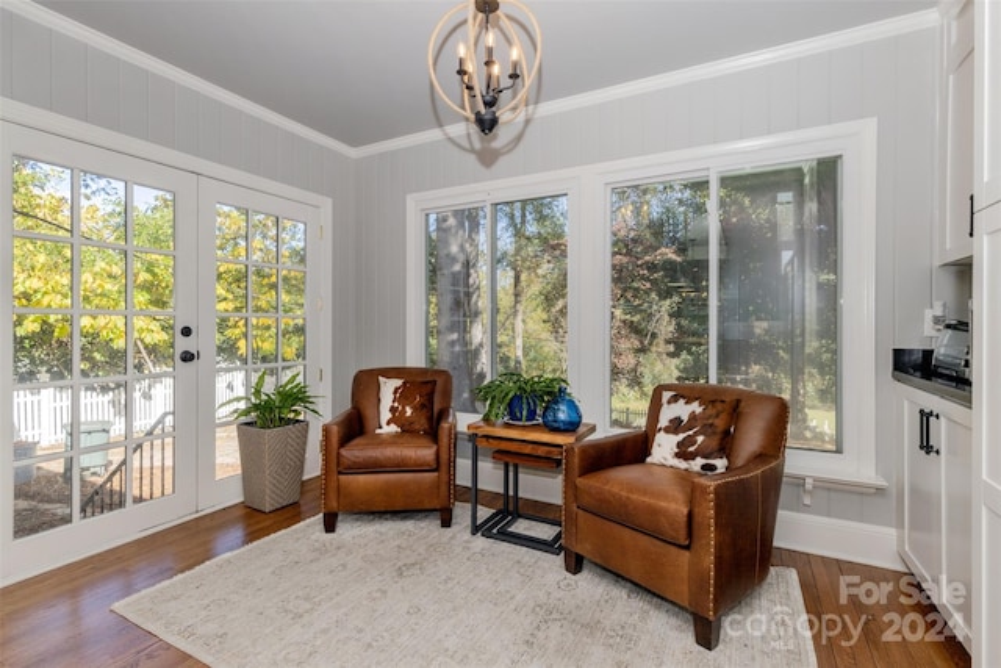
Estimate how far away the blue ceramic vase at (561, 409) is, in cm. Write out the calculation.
Opposite edges: (561, 386), (561, 432)
Physical span ≈ 23.7 cm
Span in the image = 432 − 386 = 46 px
Focal length ≈ 480 px
Distance from the camera = focal length × physical span ÷ span in the image = 480 × 23.7 ÷ 46 = 247.3 cm
